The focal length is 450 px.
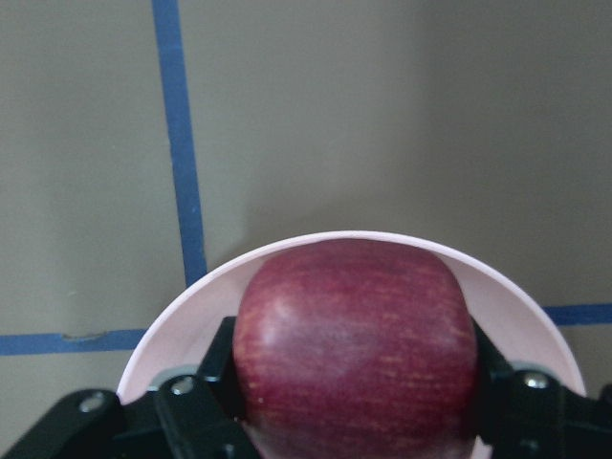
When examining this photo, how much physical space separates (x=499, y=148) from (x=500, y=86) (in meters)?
0.025

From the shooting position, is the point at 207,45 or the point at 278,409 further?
the point at 207,45

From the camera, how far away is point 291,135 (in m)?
0.185

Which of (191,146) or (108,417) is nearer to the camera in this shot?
(108,417)

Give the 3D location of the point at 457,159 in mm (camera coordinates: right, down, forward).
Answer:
(60, -29, 187)

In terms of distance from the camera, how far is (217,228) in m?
0.193

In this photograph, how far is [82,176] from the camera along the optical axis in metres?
0.188

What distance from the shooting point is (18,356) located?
20.5 centimetres

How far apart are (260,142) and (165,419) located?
119 millimetres

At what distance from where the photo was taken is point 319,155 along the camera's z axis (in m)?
0.186

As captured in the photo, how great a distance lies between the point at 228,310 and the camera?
0.185 meters

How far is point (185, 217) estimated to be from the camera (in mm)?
192

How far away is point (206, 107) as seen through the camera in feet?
0.598

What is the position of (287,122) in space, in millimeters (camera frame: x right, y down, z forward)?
(-11, -43, 184)

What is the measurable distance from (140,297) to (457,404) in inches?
5.62

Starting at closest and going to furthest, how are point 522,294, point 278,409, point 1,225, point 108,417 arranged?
point 108,417 < point 278,409 < point 522,294 < point 1,225

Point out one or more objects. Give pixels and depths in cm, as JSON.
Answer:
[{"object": "apple", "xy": [356, 344], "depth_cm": 11.8}]

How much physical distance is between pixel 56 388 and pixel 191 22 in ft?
0.575
